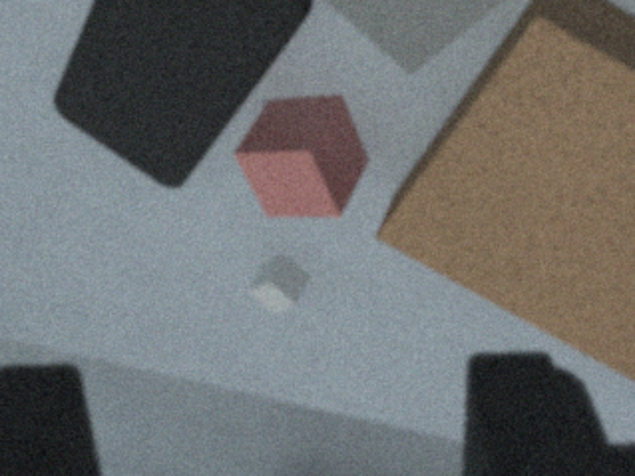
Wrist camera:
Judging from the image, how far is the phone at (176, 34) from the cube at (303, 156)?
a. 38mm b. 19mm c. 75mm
c.
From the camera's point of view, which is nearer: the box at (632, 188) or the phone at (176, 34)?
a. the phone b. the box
b.
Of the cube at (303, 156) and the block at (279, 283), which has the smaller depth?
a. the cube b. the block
a.
